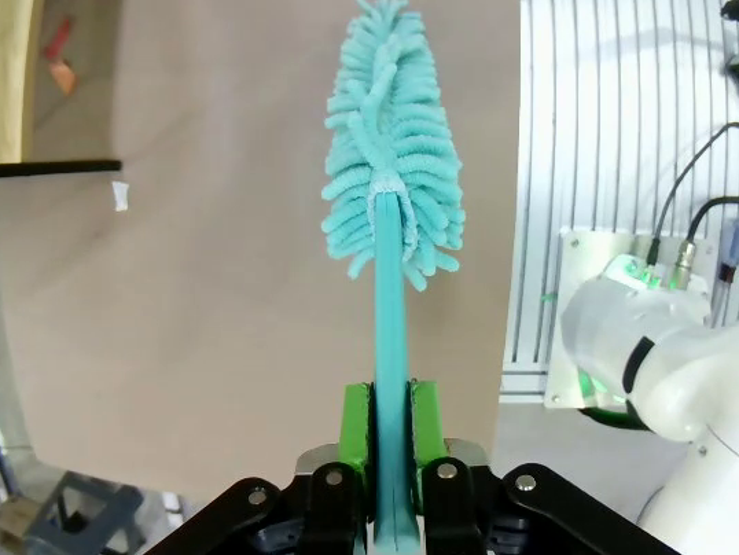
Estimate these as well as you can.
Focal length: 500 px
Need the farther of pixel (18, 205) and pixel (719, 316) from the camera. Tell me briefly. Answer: Looks like pixel (719, 316).
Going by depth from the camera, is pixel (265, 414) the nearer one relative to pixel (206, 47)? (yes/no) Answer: no
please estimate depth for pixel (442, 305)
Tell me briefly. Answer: 0.479 m, roughly.
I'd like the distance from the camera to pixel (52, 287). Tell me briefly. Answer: 0.499 m from the camera.
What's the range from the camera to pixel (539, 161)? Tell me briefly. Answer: It's about 0.573 m away.
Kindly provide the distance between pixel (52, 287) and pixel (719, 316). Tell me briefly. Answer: Just about 0.872 m.
